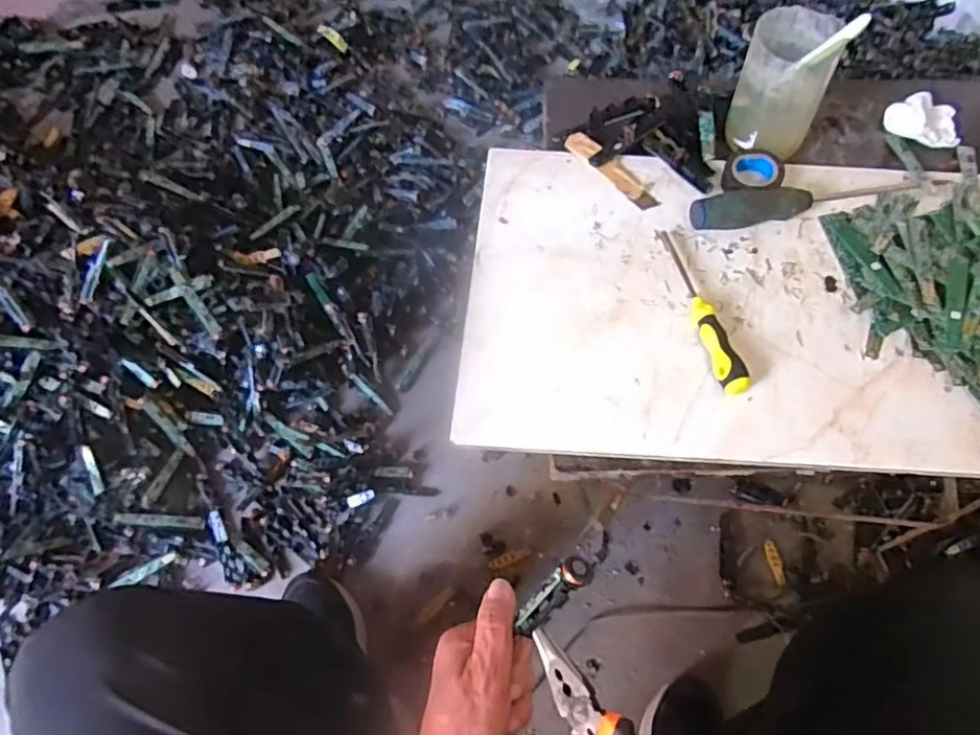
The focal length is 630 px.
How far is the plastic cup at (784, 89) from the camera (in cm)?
56.5
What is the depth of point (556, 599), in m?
0.34
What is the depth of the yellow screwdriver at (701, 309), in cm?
50.7
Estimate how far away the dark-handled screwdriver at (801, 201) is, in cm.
56.0
